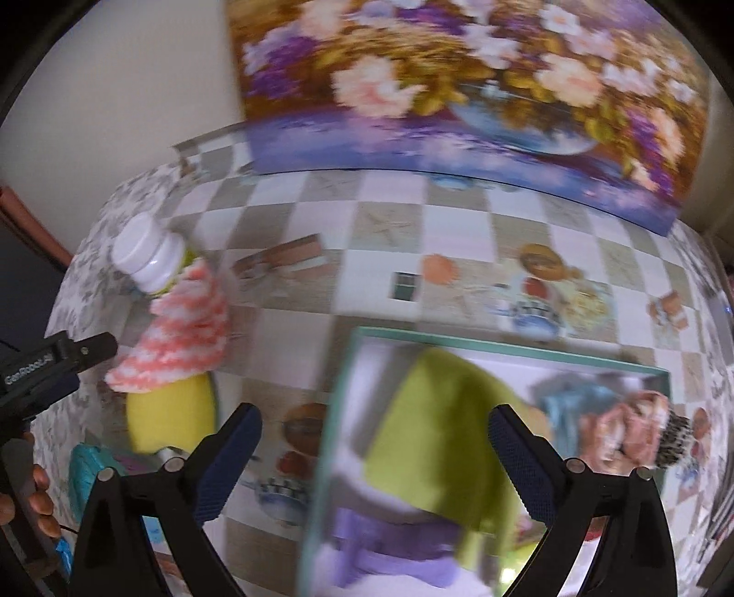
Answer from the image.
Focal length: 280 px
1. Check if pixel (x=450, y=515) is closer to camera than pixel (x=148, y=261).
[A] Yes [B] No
[A]
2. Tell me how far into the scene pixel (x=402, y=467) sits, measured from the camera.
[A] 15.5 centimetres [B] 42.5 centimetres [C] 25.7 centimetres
[A]
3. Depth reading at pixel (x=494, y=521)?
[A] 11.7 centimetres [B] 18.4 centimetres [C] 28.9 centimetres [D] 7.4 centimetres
[A]
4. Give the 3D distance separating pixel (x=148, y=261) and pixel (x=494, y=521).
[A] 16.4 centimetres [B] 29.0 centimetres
[B]
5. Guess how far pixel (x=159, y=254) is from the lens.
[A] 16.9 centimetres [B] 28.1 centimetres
[A]
